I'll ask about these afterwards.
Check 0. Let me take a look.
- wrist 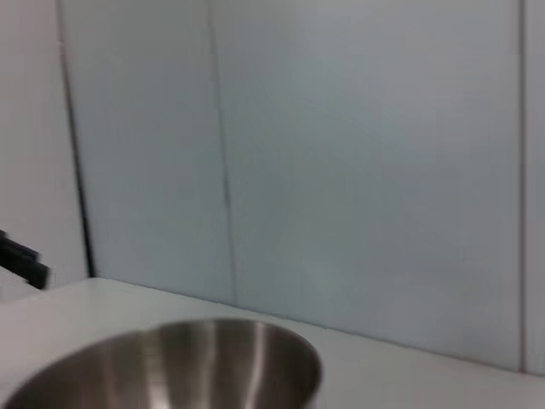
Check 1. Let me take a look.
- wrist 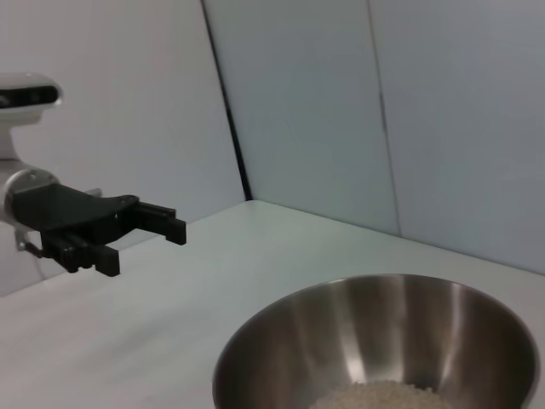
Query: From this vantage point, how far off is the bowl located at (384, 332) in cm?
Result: 44.4
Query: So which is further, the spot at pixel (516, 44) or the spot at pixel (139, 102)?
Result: spot at pixel (139, 102)
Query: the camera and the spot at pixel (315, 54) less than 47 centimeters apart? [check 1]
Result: Nope.
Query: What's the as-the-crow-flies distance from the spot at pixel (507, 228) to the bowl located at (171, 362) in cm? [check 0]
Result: 33.4
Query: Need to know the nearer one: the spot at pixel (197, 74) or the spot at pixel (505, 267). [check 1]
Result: spot at pixel (505, 267)
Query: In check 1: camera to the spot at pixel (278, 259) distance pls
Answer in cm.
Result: 75.0
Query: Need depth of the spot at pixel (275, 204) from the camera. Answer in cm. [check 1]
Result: 98.3
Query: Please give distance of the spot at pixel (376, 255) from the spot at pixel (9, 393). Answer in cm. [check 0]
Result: 43.0
